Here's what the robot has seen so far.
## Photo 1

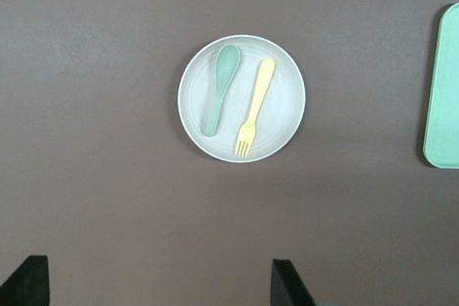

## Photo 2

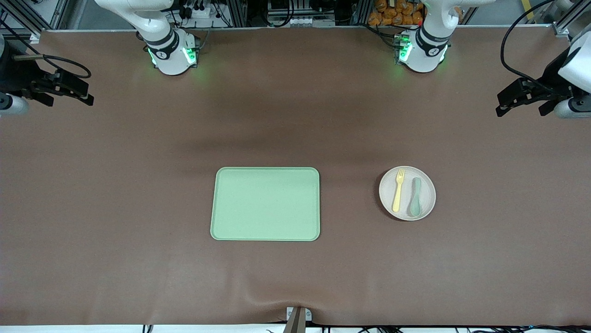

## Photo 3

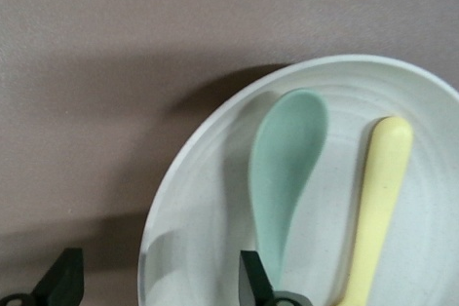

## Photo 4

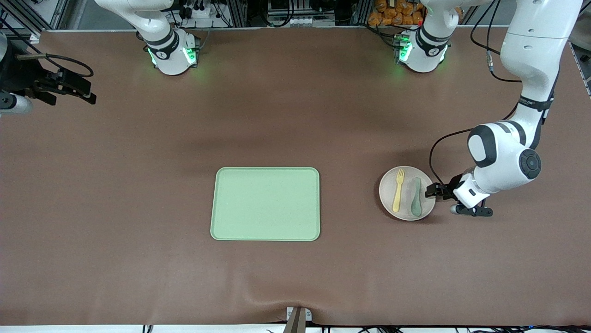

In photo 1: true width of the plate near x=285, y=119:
201 mm
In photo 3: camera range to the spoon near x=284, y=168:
179 mm
